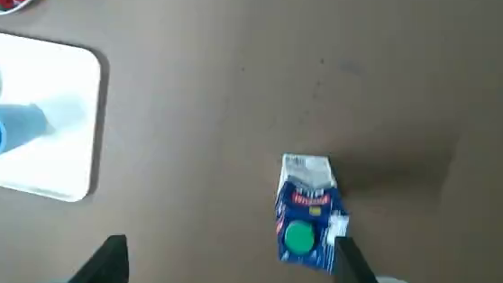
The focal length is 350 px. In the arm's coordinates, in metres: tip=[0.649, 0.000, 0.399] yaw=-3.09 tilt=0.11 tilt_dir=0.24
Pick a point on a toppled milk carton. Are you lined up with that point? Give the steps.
Toppled milk carton: at (312, 217)
Where the gripper would land: (276, 117)
Offset right in the image ≈ 0.049 m
Offset up in the image ≈ -0.087 m
Image right, in the arm's axes = (cos(yaw), sin(yaw)) = (cos(-3.09), sin(-3.09)) = (-0.999, -0.052)
Image up, in the arm's axes = (-sin(yaw), cos(yaw)) = (0.052, -0.999)
Move = offset right · image right + offset up · image up = 0.049 · (-0.999, -0.052) + (-0.087) · (0.052, -0.999) = (-0.053, 0.084) m
New position = tip + move = (0.649, 0.000) + (-0.053, 0.084) = (0.596, 0.084) m
Length of the move = √((-0.053)² + 0.084²) = 0.099 m
Lined up (within 0.02 m)? 0.099 ≥ 0.02, so no
